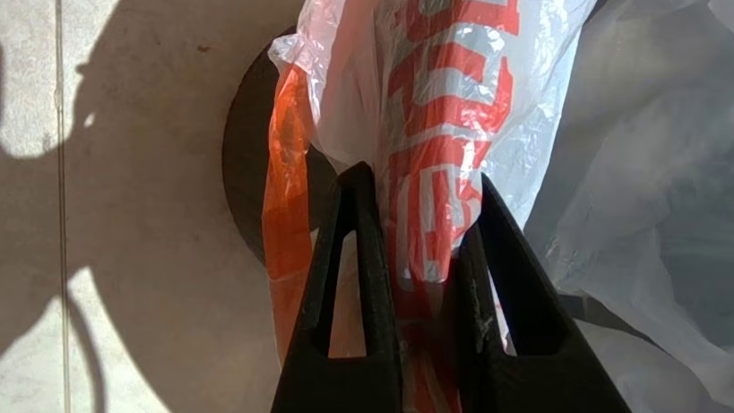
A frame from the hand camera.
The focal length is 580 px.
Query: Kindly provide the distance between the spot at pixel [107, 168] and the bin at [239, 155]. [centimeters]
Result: Around 7.3 centimeters.
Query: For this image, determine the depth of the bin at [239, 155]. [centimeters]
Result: Around 34.8 centimeters.
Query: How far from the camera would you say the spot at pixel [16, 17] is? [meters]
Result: Around 0.298 meters.
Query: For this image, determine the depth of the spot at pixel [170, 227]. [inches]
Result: Around 13.4 inches.
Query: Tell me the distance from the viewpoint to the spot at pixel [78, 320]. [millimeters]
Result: Around 323 millimeters.
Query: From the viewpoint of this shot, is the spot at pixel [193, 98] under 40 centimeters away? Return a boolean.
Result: True
